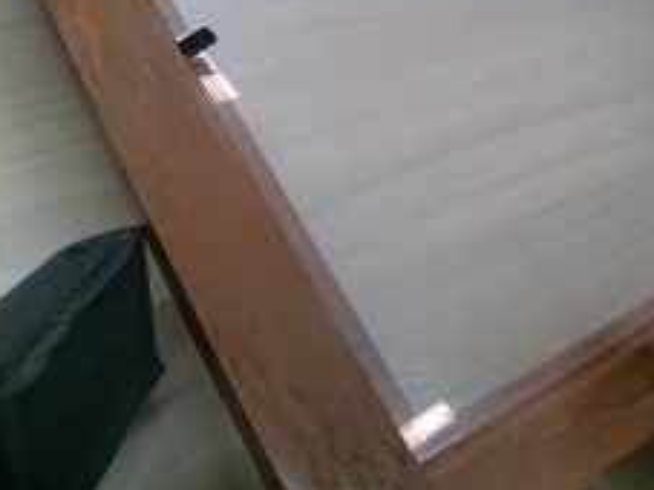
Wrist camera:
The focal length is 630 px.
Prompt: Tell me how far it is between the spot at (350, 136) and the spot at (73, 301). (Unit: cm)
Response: 9.4

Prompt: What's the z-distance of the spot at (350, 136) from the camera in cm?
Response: 15.2

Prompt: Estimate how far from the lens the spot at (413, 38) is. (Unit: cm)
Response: 17.3

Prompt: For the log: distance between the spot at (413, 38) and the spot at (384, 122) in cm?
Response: 3.2

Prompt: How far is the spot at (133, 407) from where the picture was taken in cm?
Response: 8.7

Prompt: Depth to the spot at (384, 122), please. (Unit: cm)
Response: 15.8

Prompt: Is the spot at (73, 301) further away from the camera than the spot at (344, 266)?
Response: nope

